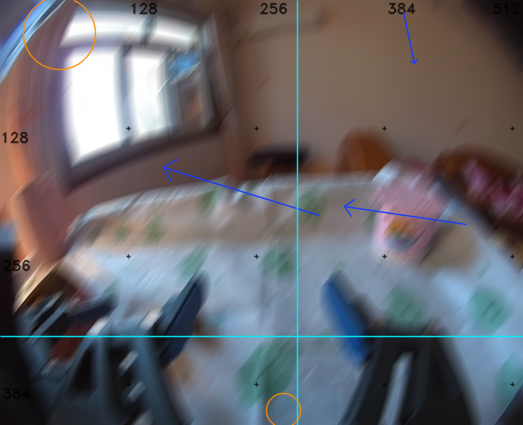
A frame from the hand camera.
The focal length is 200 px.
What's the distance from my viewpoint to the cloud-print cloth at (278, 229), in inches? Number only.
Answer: 12.1
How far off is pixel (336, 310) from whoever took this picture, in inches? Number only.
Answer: 3.7
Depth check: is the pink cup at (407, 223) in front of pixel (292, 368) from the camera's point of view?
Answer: no
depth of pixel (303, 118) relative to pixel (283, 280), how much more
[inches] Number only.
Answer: 71.6
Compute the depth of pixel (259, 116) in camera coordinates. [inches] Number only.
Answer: 86.6
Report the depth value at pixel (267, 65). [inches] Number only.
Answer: 72.3
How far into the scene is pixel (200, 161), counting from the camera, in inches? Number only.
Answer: 73.5
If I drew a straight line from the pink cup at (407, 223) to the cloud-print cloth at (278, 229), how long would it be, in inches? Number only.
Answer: 7.3
